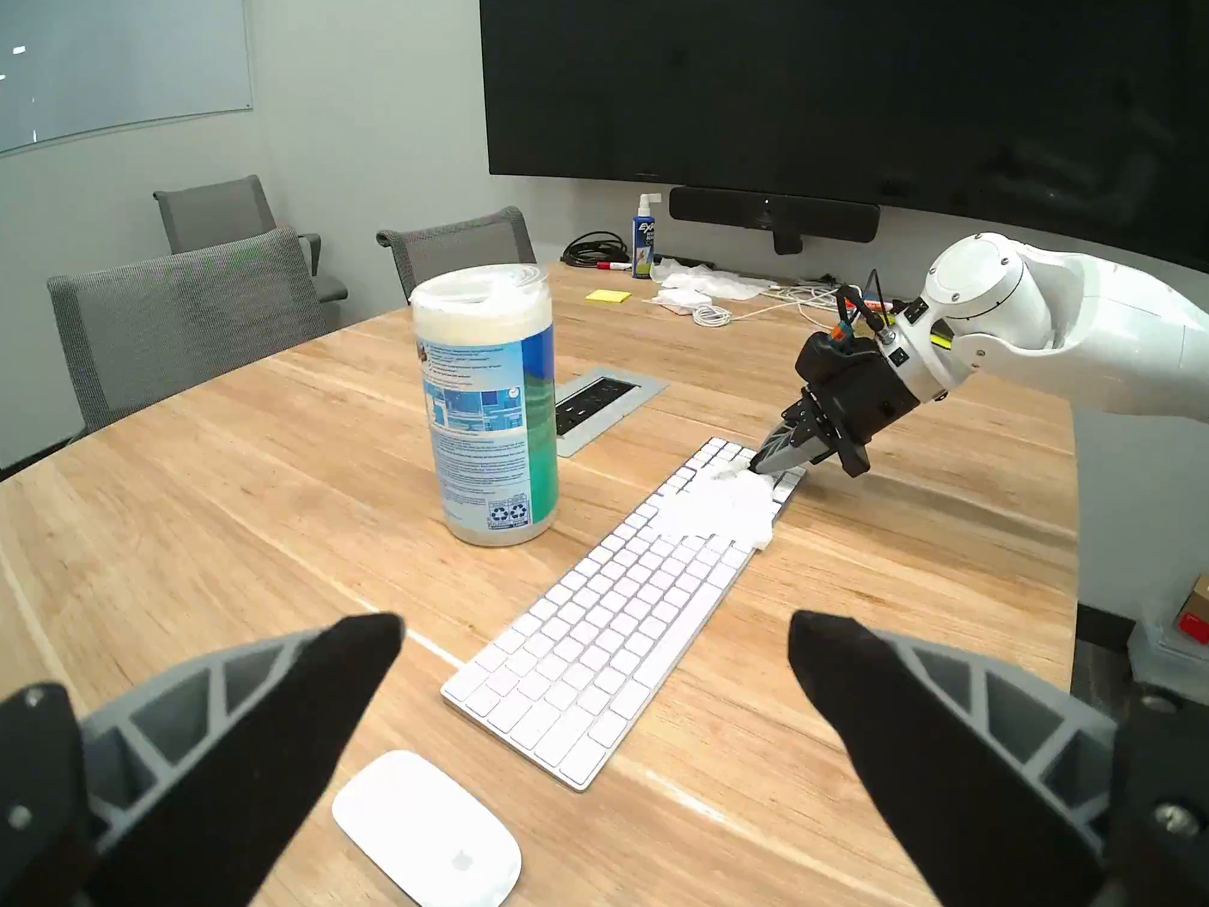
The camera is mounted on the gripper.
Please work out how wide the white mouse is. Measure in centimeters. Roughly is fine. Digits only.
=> 6
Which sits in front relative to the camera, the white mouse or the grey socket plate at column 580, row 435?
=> white mouse
